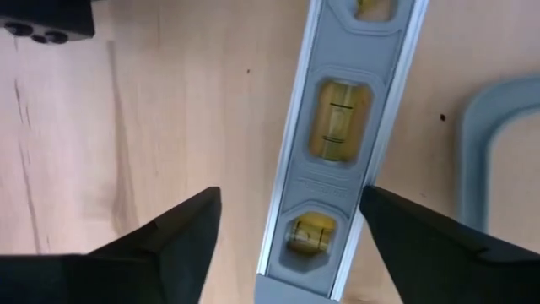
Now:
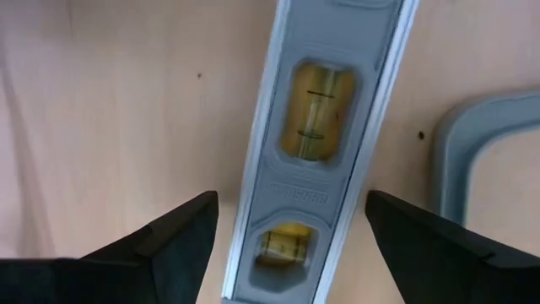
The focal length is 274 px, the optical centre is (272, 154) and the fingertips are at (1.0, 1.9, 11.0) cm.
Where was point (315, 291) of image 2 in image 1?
[336, 275]
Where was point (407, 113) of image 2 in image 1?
[428, 98]
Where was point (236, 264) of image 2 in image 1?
[269, 246]
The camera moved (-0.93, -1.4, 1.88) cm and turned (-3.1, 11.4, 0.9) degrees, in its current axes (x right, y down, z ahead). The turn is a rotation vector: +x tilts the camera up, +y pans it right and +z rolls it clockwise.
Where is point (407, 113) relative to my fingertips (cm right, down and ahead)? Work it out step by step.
Match in image 1: (428, 98)
Lens distortion: small
Corrected for the turn = (428, 98) rotated by (3.1, -11.4, -0.9) degrees = (363, 86)
Disparity in x = 363 − 407 = -44 px
Pixels from centre = 363 − 272 = 91 px
Depth = (focal length × move right − pixels from centre × move ahead) ÷ disparity = (274 × (-0.93) − 91 × 1.88) ÷ (-44) = (-254.82 − 171.08) ÷ (-44) = -425.9 ÷ (-44) = 9.7 cm
Right of the camera = (x − centre x) × depth ÷ focal length = (407 − 272) × 9.7 ÷ 274 = 4.8 cm
Down from the camera = (y − centre y) × depth ÷ focal length = (113 − 154) × 9.7 ÷ 274 = -1.5 cm
From the fingertips = (right, down, depth) − fingertips = (4.8, -1.5, 9.7) − (1.0, 1.9, 11.0) = (3.8, -3.4, -1.3) cm
Would the fingertips close on that exact spot? no
